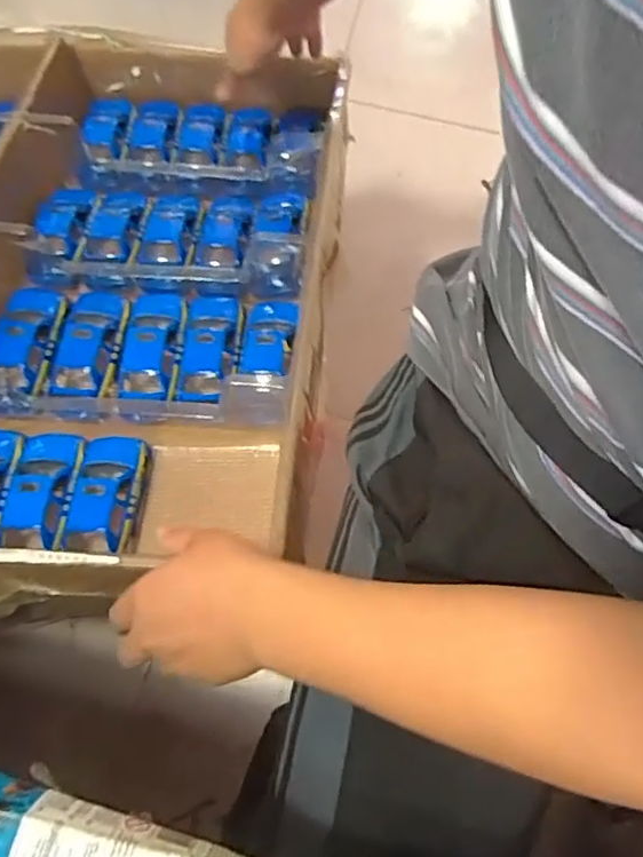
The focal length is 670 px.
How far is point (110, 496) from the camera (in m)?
0.549
